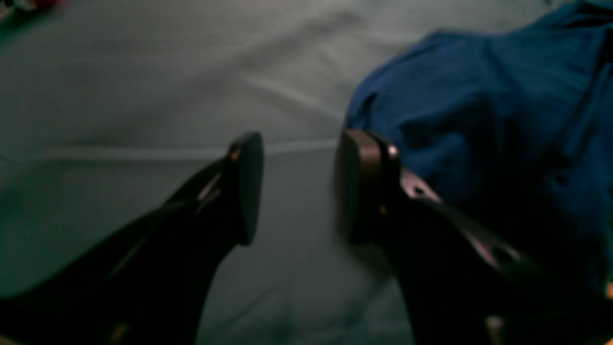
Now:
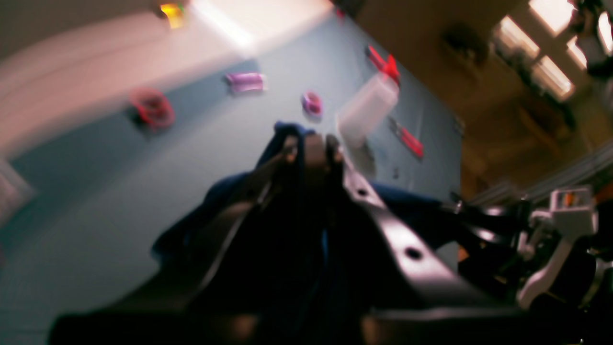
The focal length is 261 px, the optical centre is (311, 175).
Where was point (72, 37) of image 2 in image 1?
out of view
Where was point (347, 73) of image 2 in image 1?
out of view
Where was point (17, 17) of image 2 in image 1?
out of view
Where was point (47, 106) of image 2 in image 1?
out of view
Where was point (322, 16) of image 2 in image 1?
out of view
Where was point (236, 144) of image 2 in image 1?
out of view
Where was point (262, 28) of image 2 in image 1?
out of view
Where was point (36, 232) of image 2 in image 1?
out of view
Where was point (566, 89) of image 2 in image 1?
out of view
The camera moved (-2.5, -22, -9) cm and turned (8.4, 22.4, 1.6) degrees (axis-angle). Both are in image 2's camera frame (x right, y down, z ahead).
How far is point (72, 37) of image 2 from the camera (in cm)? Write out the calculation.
Same point in image 1: out of view, so can't triangulate
Depth by eye: about 39.3 cm
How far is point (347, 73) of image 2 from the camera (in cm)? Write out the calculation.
Same point in image 1: out of view, so can't triangulate
Depth by eye: about 76.8 cm
